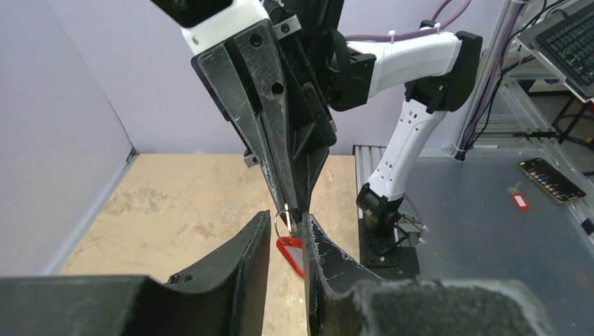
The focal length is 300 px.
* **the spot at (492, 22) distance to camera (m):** 0.640
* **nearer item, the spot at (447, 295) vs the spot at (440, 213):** spot at (447, 295)
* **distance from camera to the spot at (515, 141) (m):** 0.911
